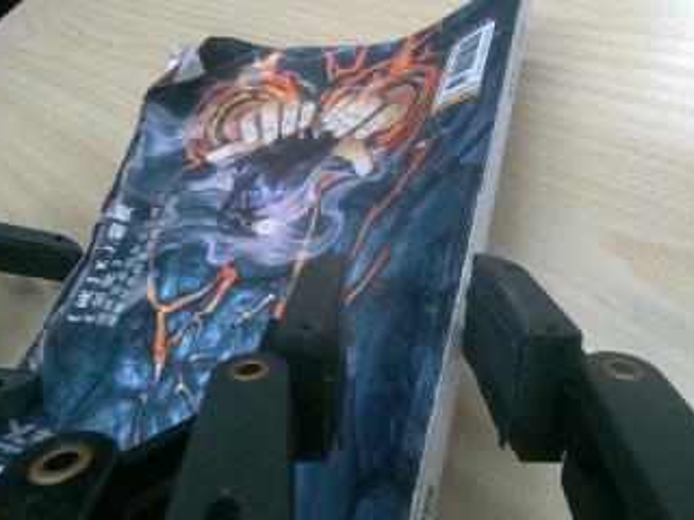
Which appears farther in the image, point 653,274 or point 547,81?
point 547,81

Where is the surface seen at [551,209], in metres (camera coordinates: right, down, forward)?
(0.071, -0.018, 0.160)

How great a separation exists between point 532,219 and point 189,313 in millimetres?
130

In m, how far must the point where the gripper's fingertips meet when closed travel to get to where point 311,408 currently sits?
0.046

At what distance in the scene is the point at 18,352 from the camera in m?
0.219

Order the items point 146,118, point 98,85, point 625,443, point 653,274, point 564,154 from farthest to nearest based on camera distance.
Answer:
point 98,85 > point 146,118 > point 564,154 > point 653,274 > point 625,443

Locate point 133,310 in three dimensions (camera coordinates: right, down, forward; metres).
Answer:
(-0.085, 0.020, 0.191)

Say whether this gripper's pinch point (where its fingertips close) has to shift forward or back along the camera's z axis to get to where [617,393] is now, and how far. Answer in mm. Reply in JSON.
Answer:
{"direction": "back", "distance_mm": 51}

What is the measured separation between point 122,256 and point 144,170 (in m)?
0.045

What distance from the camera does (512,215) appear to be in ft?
0.537

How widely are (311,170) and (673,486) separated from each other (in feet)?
0.550

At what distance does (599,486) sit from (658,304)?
94mm

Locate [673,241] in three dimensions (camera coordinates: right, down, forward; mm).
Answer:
(100, -6, 140)

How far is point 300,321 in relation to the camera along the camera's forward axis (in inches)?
2.97

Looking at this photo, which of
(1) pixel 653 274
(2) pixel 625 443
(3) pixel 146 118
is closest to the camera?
(2) pixel 625 443

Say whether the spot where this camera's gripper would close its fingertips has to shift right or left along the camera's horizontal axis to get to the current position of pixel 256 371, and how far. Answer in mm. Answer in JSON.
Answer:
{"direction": "left", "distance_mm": 26}

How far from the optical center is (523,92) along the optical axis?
189 millimetres

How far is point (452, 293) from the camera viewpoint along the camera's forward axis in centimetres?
9.9

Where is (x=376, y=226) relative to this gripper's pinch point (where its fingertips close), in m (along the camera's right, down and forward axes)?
(-0.003, -0.018, 0.049)

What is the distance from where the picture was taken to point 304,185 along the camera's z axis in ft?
0.631

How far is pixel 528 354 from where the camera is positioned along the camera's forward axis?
6.9cm

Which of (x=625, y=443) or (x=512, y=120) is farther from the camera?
(x=512, y=120)

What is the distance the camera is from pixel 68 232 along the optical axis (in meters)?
0.249

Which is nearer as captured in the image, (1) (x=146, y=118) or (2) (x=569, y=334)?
(2) (x=569, y=334)

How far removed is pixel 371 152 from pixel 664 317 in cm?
11.5

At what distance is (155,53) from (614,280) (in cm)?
30.0

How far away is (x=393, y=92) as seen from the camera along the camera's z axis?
0.196 m
